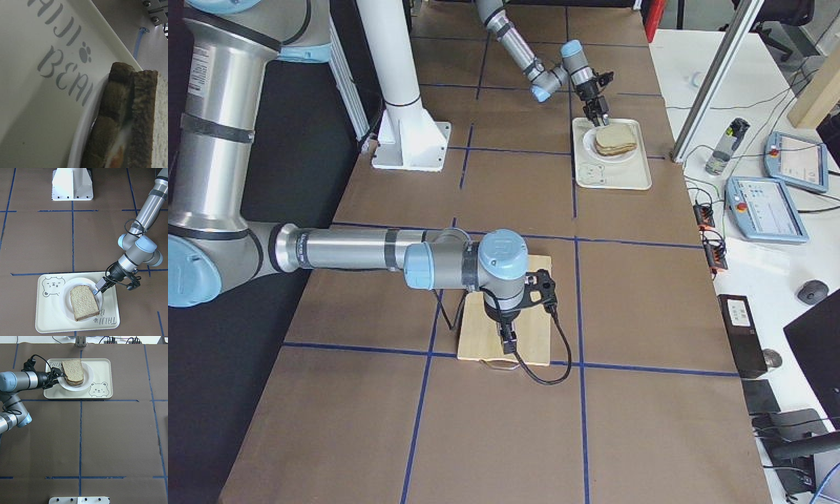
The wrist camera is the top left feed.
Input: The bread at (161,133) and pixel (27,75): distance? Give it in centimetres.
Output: Looks like 9.8 cm.
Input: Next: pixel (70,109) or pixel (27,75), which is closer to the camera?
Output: It looks like pixel (27,75) is nearer.
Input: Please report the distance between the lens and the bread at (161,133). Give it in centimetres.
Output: Estimated at 17.1 cm.
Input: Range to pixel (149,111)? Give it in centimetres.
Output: 16.3 cm or so.
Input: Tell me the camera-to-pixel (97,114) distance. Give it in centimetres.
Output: It's 18.1 cm away.
